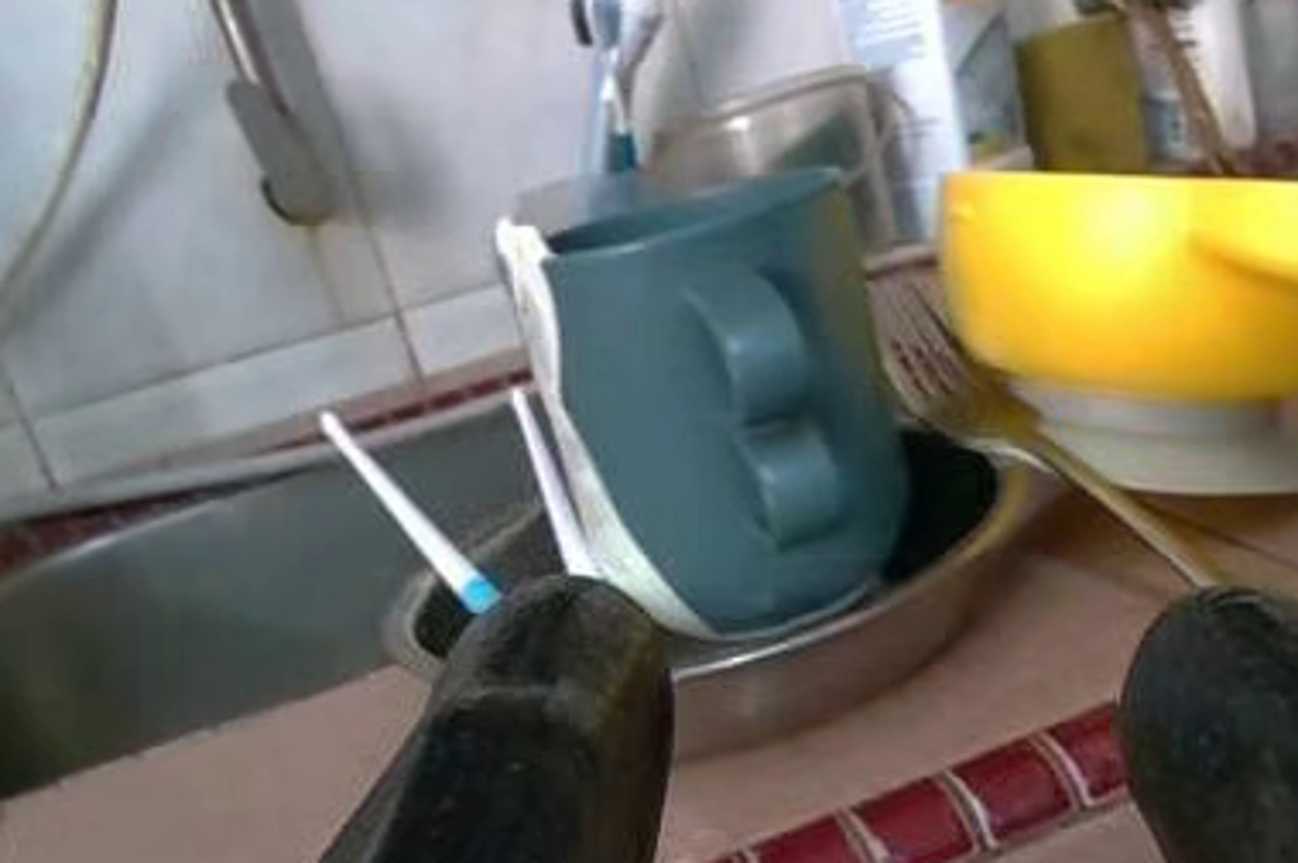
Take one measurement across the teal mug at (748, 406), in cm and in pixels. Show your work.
Physical size ≈ 7.5 cm
Edge pixels: (558, 449), (886, 376)
Apparent size = sqrt((886 - 558)^2 + (449 - 376)^2) = 336 px
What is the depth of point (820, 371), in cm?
28.8
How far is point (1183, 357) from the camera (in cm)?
29.0
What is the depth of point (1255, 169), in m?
0.789
